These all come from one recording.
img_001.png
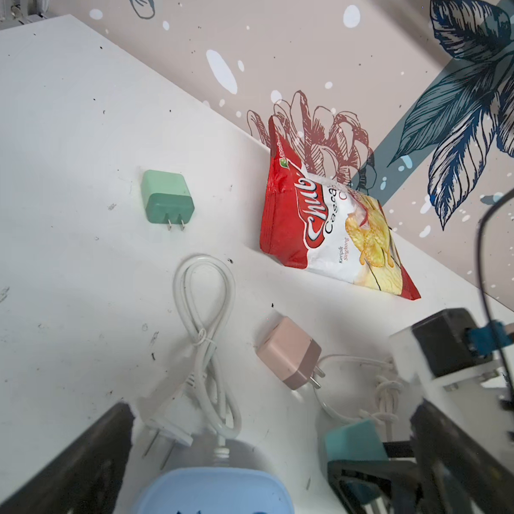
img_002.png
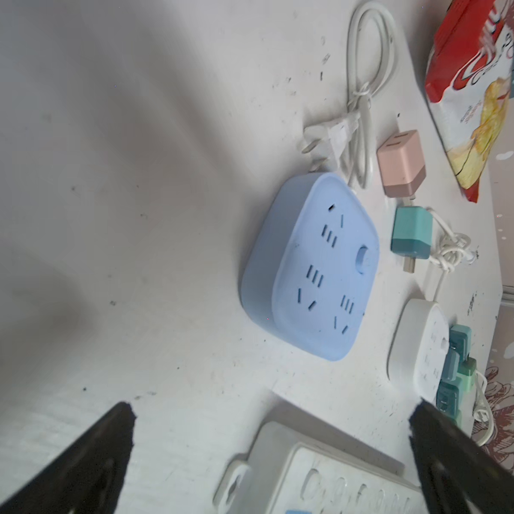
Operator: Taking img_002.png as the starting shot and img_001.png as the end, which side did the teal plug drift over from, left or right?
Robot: Right.
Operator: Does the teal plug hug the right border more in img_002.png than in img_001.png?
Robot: Yes.
